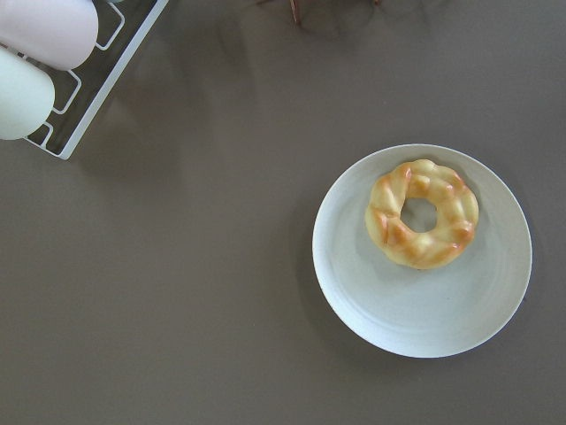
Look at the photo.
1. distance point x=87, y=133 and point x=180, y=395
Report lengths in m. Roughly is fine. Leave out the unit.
0.30
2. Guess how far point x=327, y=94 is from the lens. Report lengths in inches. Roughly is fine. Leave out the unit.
17
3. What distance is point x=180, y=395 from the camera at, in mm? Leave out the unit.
403
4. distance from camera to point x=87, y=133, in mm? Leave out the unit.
456
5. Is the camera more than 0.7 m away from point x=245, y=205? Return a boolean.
False
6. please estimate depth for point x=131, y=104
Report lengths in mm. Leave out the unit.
456
